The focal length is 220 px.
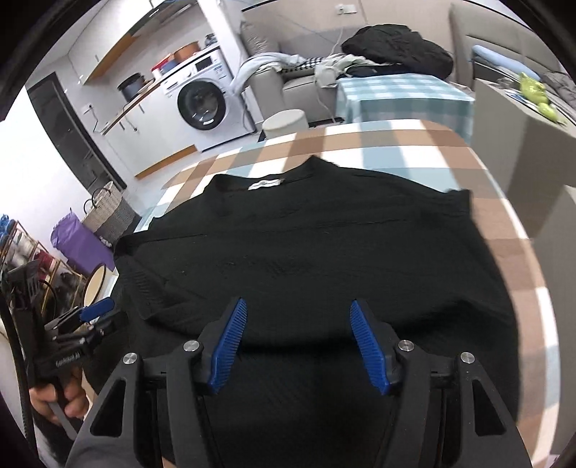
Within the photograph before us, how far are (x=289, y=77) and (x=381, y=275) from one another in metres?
1.760

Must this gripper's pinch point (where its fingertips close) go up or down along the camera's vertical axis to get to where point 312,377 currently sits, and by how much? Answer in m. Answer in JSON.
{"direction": "down", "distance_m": 0.065}

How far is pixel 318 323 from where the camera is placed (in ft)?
0.577

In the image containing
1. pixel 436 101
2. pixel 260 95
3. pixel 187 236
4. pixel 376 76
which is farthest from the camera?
pixel 260 95

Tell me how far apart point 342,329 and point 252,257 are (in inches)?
5.31

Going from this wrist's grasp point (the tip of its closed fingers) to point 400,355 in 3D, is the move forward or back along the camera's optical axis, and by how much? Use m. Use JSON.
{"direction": "back", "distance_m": 0.064}

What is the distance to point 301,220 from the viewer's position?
262 millimetres

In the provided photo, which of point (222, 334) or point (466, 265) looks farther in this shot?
point (466, 265)

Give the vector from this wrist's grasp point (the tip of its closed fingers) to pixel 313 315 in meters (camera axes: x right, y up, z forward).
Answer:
(0.012, -0.021, 0.054)

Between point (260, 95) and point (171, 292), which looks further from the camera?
point (260, 95)

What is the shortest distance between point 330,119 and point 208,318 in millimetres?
1626

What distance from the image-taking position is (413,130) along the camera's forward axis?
0.338m

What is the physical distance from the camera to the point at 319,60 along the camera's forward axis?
3.929ft

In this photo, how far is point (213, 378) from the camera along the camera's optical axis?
6.0 centimetres

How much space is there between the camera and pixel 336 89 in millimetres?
1181

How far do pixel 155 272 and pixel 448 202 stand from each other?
0.402m

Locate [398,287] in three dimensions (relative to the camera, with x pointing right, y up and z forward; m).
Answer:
(0.086, -0.034, 0.172)

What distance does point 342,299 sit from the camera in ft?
0.609

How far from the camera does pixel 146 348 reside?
0.200m

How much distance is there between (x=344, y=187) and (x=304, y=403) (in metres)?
0.247

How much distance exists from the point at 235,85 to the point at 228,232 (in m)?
1.572

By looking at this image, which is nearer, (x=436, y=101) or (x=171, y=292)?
(x=171, y=292)

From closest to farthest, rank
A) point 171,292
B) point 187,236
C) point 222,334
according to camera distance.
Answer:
point 222,334, point 171,292, point 187,236

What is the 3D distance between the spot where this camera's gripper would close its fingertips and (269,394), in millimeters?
87

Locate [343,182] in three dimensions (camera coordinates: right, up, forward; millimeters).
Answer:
(61, 88, 280)

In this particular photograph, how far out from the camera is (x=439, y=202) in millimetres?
214

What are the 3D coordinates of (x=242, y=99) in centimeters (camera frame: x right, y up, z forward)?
(-47.1, 126.8, 152.3)
